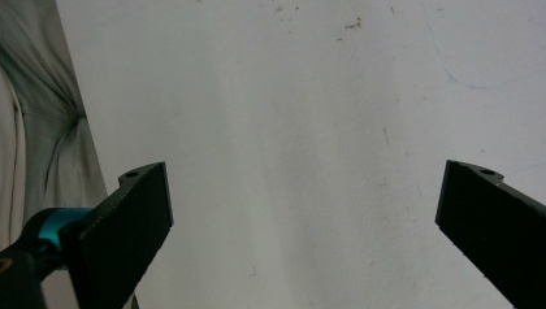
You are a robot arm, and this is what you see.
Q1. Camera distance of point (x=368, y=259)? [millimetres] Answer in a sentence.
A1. The estimated depth of point (x=368, y=259) from the camera is 231 mm.

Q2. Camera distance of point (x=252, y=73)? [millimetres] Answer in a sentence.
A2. The estimated depth of point (x=252, y=73) from the camera is 237 mm.

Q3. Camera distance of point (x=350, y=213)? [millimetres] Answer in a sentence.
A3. The estimated depth of point (x=350, y=213) from the camera is 232 mm.

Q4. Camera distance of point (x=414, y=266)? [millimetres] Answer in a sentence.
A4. The estimated depth of point (x=414, y=266) from the camera is 230 mm.

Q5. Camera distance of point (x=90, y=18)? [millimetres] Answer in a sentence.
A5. The estimated depth of point (x=90, y=18) from the camera is 242 mm.

